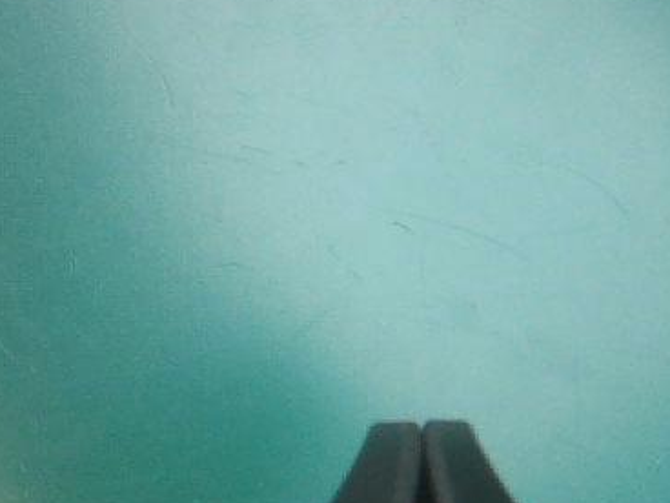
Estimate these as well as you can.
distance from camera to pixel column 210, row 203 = 32.1 cm
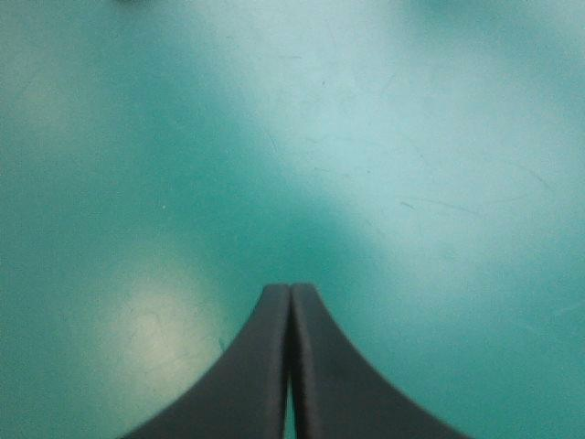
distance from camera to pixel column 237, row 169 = 29.6 cm
